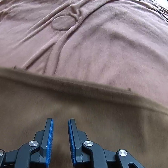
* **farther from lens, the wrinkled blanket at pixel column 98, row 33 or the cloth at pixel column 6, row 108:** The wrinkled blanket.
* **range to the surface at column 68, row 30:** 8.0 inches.
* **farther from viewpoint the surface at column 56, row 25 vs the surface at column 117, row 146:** The surface at column 56, row 25.
